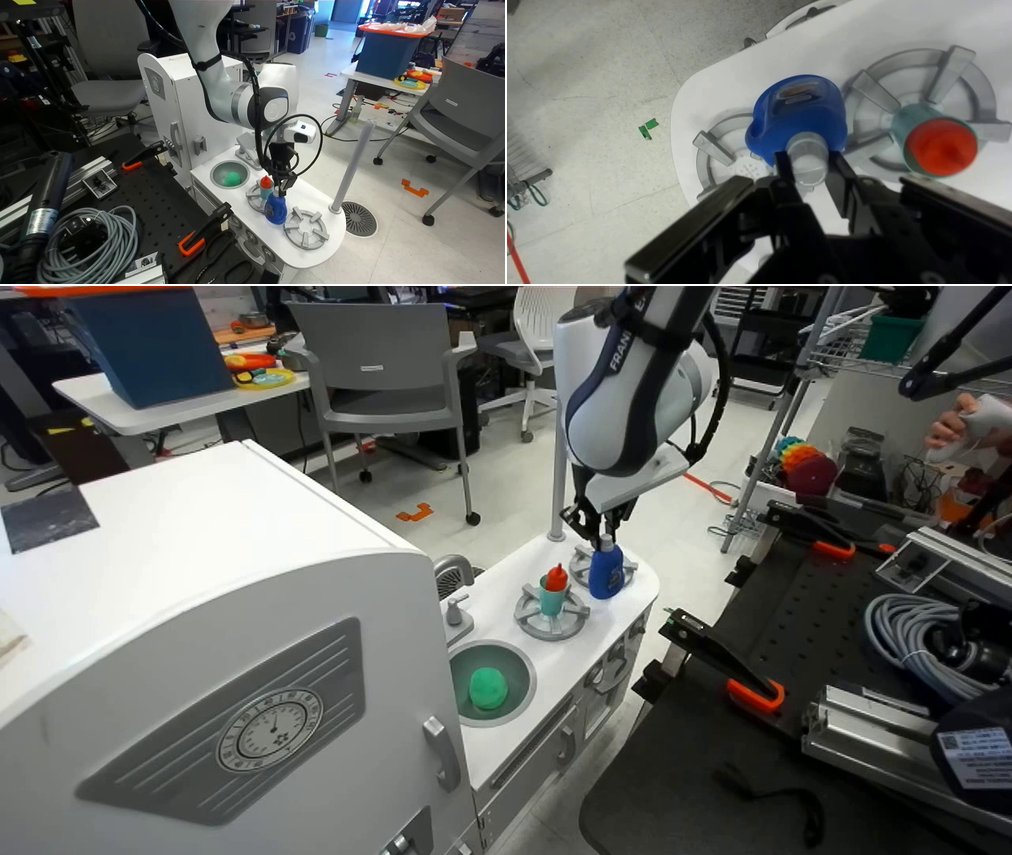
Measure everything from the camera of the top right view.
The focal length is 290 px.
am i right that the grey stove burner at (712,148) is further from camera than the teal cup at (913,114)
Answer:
Yes
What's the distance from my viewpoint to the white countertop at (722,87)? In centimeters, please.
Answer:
Around 30.8 cm
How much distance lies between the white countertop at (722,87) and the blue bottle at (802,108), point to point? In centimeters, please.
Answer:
Around 14.6 cm
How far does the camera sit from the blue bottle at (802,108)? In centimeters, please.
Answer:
Around 18.4 cm
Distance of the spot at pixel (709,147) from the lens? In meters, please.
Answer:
Around 0.312 m
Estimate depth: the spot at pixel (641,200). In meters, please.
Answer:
Around 0.968 m
